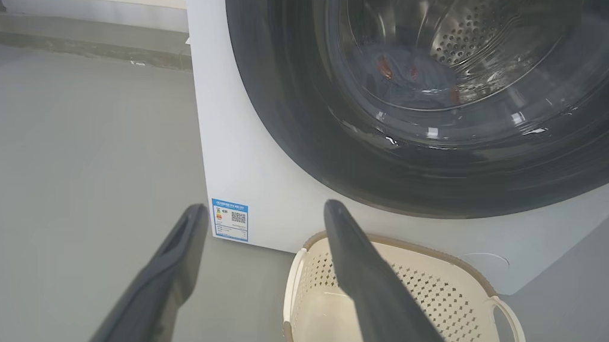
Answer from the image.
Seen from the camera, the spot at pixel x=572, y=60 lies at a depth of 32 centimetres.
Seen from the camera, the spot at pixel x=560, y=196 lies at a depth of 34 centimetres.
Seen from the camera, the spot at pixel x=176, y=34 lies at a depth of 109 centimetres.
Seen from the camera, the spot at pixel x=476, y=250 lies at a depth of 49 centimetres.
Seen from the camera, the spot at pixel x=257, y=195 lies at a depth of 47 centimetres.
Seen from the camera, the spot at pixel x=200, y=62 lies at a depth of 33 centimetres.
